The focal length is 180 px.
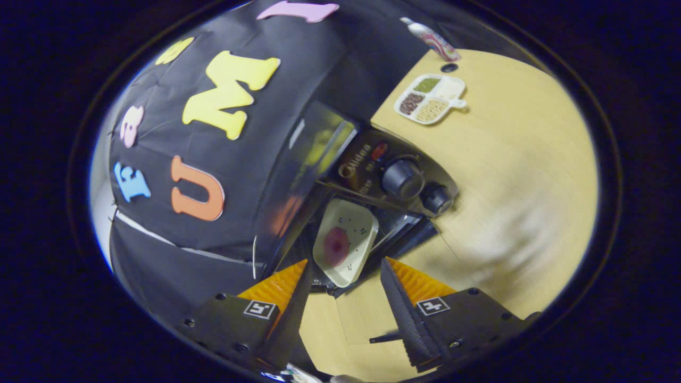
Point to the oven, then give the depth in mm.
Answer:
(399, 170), 123 mm

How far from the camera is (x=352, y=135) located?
106 mm

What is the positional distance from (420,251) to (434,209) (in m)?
0.107

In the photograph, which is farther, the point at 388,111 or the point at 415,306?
the point at 388,111

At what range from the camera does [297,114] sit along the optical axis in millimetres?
491

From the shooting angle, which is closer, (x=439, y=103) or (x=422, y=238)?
(x=422, y=238)

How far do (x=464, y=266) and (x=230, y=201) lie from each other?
769mm

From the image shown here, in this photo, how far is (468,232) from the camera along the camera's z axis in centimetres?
17.6

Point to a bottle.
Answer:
[430, 39]

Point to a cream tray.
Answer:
[348, 224]

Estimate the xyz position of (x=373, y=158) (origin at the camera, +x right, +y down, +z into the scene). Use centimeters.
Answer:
(2.3, -3.0, 12.0)

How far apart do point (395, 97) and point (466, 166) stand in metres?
0.336

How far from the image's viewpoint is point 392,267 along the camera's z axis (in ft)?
0.386

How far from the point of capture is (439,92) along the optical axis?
0.247 m

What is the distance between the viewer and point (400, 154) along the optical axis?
4.86 inches

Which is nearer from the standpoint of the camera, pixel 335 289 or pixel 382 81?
pixel 335 289

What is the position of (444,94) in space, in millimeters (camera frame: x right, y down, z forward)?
(206, -229, 237)

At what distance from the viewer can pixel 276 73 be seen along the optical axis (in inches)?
15.27

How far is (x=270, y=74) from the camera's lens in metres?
0.384

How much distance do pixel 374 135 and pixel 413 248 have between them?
0.187m
